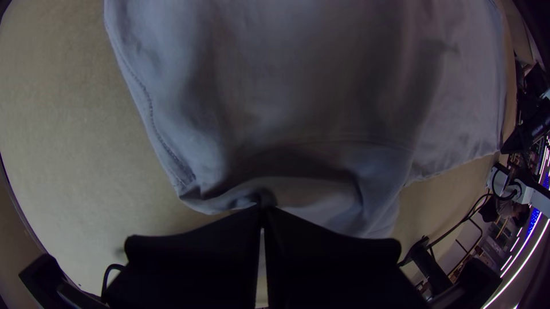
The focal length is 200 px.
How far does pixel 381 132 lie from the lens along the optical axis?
11.9 centimetres

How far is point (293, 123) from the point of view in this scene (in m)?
0.113

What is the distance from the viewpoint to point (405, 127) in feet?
0.384

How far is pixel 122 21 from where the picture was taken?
6.9cm

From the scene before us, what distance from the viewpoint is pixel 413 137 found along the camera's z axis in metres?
0.118

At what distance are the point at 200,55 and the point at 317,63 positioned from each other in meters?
0.063

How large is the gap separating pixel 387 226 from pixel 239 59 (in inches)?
7.80

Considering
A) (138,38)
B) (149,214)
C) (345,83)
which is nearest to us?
(138,38)

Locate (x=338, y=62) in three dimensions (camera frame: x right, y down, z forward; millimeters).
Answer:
(44, -56, 100)

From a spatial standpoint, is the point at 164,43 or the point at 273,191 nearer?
the point at 164,43

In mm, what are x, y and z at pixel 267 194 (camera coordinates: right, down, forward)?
(3, 23, 118)

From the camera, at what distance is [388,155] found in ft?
0.405

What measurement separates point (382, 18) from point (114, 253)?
300 mm

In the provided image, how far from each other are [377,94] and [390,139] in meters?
0.034

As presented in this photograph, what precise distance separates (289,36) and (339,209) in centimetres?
12.2

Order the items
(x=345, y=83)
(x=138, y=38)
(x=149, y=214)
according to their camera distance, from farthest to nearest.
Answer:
1. (x=149, y=214)
2. (x=345, y=83)
3. (x=138, y=38)

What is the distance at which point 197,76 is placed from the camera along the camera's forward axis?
0.296ft

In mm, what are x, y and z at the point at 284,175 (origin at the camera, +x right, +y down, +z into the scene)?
(13, 11, 122)

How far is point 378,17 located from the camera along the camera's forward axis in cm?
8.8

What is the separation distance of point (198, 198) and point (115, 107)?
8.0cm

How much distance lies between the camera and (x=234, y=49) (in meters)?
0.090

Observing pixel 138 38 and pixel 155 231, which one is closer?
pixel 138 38
